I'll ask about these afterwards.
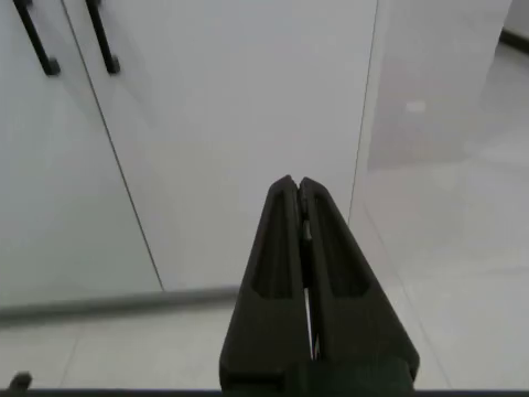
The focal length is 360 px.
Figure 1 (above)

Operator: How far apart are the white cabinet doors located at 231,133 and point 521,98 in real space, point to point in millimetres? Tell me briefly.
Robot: It comes to 1529mm.
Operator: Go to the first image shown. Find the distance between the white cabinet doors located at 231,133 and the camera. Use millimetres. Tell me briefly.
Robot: 541mm from the camera.
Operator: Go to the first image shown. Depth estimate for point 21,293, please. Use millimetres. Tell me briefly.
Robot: It's about 748mm away.
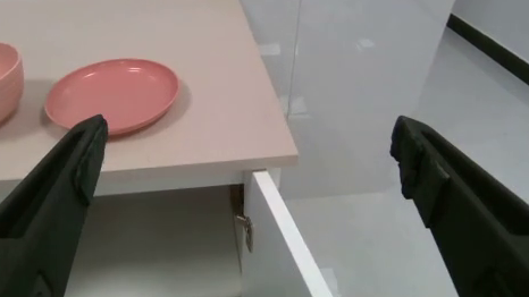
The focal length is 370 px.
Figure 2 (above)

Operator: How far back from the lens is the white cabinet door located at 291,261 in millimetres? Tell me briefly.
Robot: Looks like 344mm.
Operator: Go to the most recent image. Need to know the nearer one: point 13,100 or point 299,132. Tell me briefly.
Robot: Pretty sure it's point 13,100.
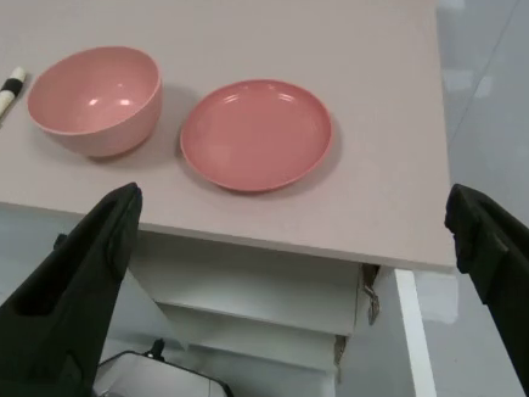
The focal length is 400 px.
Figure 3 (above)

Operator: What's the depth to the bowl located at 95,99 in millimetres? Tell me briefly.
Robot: It's 479mm away.
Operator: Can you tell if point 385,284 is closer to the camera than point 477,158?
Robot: yes
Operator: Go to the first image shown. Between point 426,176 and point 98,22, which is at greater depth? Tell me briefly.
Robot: Point 426,176, by depth.
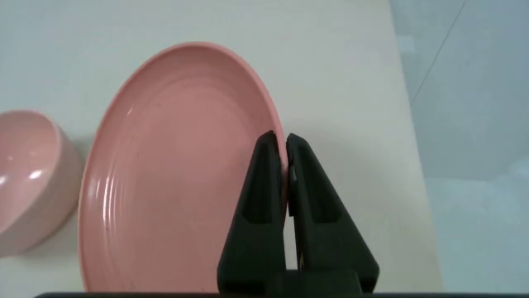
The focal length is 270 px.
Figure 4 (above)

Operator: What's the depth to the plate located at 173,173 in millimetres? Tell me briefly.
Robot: 169mm from the camera.
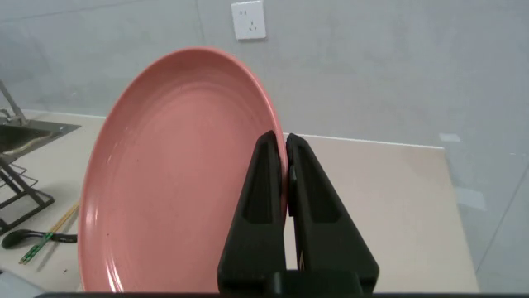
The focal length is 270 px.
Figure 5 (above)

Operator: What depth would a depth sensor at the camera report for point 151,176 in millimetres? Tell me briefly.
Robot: Close to 176mm.
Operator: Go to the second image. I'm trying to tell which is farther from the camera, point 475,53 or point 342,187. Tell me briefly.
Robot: Point 475,53 sits farther back.
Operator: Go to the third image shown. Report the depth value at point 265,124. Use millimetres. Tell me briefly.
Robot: Point 265,124 sits about 470mm away.
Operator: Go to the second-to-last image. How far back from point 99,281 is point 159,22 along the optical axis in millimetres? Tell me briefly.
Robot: Estimated 280mm.
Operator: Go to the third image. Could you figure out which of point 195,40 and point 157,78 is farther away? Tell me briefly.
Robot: Point 195,40 is further.
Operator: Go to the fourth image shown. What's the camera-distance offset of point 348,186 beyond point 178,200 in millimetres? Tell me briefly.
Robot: By about 84mm.
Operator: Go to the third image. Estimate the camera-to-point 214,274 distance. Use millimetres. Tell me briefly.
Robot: I'd say 751mm.
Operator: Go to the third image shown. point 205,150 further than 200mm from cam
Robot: yes
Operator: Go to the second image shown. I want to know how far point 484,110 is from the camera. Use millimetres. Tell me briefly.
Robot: Point 484,110 sits about 1636mm away.
